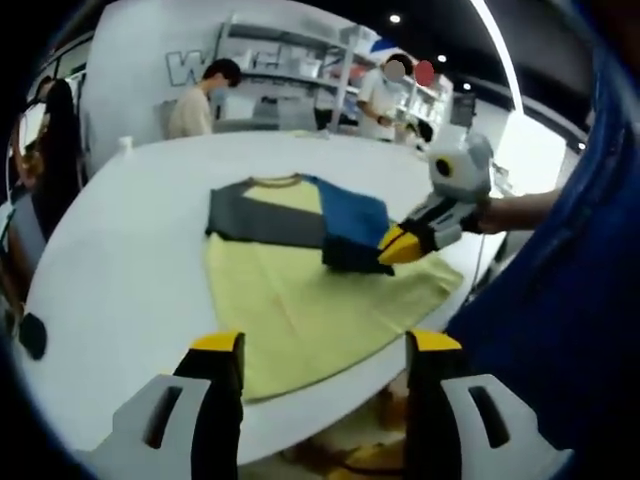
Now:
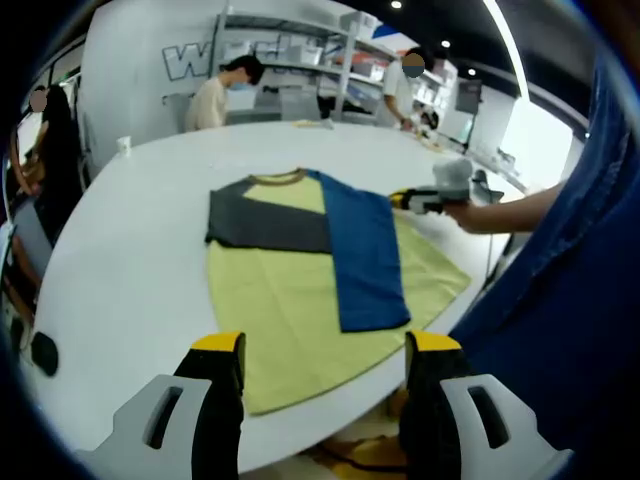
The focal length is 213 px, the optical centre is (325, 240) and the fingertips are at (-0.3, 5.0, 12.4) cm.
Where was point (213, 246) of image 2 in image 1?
[213, 239]
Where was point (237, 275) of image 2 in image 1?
[236, 266]
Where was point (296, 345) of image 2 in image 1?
[293, 333]
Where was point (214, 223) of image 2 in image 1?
[214, 218]
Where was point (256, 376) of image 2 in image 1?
[254, 363]
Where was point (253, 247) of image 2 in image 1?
[252, 241]
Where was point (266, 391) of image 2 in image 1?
[264, 378]
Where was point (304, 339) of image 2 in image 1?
[301, 328]
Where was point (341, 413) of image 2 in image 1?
[338, 403]
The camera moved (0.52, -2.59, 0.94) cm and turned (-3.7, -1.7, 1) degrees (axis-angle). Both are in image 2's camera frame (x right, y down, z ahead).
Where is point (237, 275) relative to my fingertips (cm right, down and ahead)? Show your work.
In image 1: (236, 266)
Lens distortion: small
With the camera's turn undone = (236, 266) rotated by (3.7, 1.7, -1) degrees = (244, 253)
Parallax in y = 253 - 275 = -22 px
Pixels from centre = 253 - 240 = 13 px
Depth = (focal length * move down - pixels from centre * move ahead) / parallax = (213 * (-2.59) - 13 * 0.94) / (-22) = (-551.67 - 12.22) / (-22) = -563.89 / (-22) = 25.6 cm
Right of the camera ≈ -11.4 cm
Down from the camera ≈ 4.5 cm
From the fingertips = (right, down, depth) - fingertips = (-11.4, 4.5, 25.6) - (-0.3, 5.0, 12.4) = (-11.1, -0.5, 13.2) cm
Is that point where the fingertips would close? no
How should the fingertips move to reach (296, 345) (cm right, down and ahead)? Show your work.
In image 1: (293, 333)
Lens distortion: too large to triangulate
Depth by eye ≈ 19.8 cm
Right of the camera ≈ -3.0 cm
Down from the camera ≈ 10.8 cm
From the fingertips = (right, down, depth) - fingertips = (-3.0, 10.8, 19.8) - (-0.3, 5.0, 12.4) = (-2.7, 5.8, 7.4) cm
Is that point where the fingertips would close? no
